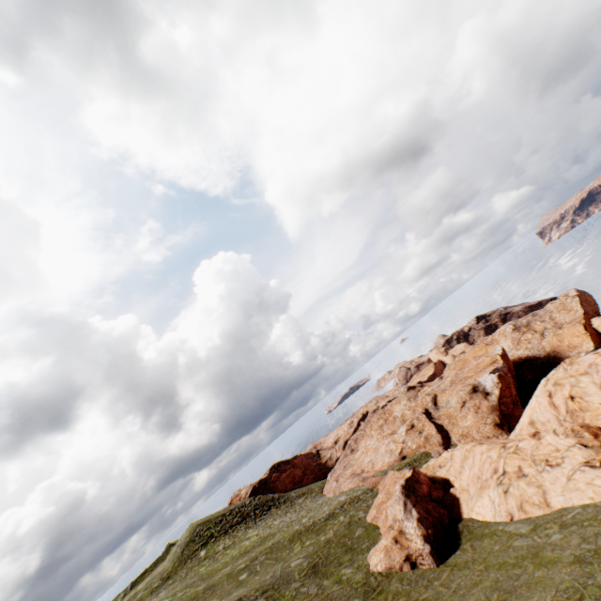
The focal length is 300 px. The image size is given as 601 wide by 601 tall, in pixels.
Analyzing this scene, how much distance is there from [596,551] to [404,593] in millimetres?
9340

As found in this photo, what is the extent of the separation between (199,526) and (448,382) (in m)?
48.1

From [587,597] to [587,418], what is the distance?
1653 centimetres

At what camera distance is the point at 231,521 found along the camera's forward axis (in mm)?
47344

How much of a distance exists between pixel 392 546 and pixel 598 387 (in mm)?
18743

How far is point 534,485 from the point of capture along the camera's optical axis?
18.2m

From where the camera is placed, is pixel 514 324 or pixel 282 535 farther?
pixel 514 324

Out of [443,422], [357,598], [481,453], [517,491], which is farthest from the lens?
[443,422]

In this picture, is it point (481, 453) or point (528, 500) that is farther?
point (481, 453)

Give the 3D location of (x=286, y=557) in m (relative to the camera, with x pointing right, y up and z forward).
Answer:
(-1.21, -22.84, 26.72)

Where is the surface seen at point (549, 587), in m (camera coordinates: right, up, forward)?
(9.01, -10.37, 10.86)

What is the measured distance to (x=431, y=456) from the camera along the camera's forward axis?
1436 inches

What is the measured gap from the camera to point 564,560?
11898 millimetres

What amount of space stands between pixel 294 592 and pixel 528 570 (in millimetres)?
14419

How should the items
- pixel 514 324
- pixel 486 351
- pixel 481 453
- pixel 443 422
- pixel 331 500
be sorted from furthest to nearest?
pixel 514 324, pixel 486 351, pixel 443 422, pixel 331 500, pixel 481 453

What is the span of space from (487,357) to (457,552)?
41.5 meters

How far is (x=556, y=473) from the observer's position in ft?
57.2

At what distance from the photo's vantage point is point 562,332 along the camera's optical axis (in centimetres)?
5347

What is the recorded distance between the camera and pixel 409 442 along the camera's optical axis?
1687 inches

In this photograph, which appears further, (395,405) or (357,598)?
(395,405)

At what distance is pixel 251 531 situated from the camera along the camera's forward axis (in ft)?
137

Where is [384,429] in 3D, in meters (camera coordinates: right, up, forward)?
(16.77, -25.77, 59.97)

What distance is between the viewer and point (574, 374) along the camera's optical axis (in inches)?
942
